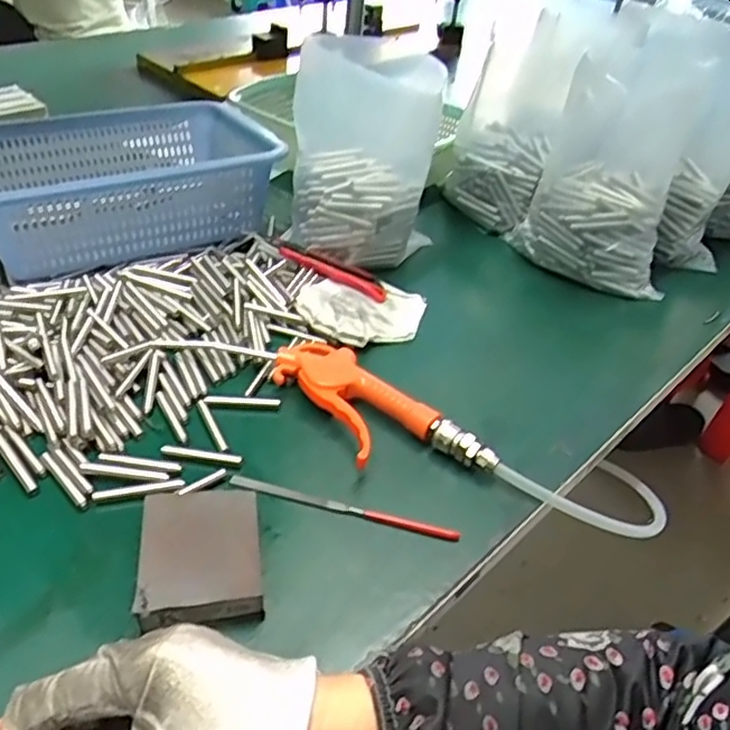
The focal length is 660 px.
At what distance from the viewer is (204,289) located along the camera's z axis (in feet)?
2.013

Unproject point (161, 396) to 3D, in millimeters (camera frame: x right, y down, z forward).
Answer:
(-160, 25, 518)

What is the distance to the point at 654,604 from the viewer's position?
4.561ft

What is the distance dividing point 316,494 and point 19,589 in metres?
0.191

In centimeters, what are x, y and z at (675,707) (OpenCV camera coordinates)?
(13.7, 15.1, 29.0)

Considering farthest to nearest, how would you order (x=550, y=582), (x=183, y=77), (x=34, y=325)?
(x=550, y=582)
(x=183, y=77)
(x=34, y=325)

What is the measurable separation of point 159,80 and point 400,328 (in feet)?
2.698

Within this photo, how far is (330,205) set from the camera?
25.16 inches

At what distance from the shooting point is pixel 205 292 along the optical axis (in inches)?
24.10

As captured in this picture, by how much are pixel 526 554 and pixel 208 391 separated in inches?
40.59

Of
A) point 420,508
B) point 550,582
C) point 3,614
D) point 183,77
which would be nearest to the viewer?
point 3,614

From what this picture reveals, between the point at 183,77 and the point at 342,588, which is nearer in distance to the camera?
the point at 342,588

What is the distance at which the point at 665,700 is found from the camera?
291 mm

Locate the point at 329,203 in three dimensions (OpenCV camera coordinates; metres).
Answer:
(-0.034, -0.157, 0.638)

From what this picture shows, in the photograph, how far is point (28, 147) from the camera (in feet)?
2.359

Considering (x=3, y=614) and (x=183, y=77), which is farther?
(x=183, y=77)

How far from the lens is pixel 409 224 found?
681 millimetres

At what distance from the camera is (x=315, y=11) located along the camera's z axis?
119.7cm

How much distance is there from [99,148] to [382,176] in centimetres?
33.7

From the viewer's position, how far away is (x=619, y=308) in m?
0.708

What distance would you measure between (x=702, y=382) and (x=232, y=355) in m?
1.768

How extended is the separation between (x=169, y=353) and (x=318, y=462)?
0.561 feet
